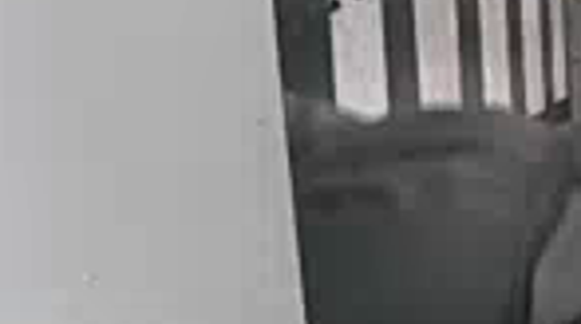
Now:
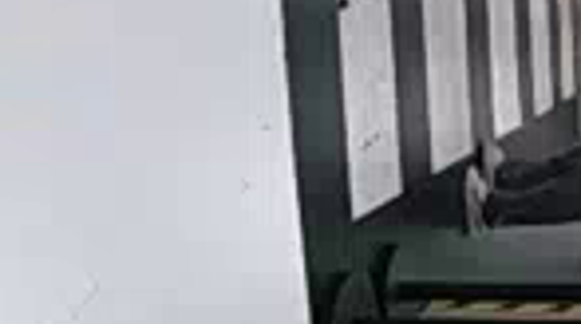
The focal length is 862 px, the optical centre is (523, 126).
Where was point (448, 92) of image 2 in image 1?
[440, 94]
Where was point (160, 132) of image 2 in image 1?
[157, 131]
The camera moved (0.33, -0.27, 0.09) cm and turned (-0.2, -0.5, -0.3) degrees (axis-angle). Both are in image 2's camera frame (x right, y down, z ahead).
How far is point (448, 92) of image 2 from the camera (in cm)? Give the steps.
In image 1: (440, 94)
Lens distortion: small
Corrected for the turn = (440, 94) rotated by (0.2, 0.5, 0.3) degrees = (448, 91)
Parallax in y = 91 - 92 = -1 px, too small to triangulate
Depth ≈ 344.1 cm
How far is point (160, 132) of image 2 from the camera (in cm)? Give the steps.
In image 1: (157, 131)
Lens distortion: small
Corrected for the turn = (157, 131) rotated by (0.2, 0.5, 0.3) degrees = (166, 126)
Parallax in x = 166 - 160 = 6 px, too small to triangulate
Depth ≈ 47.6 cm
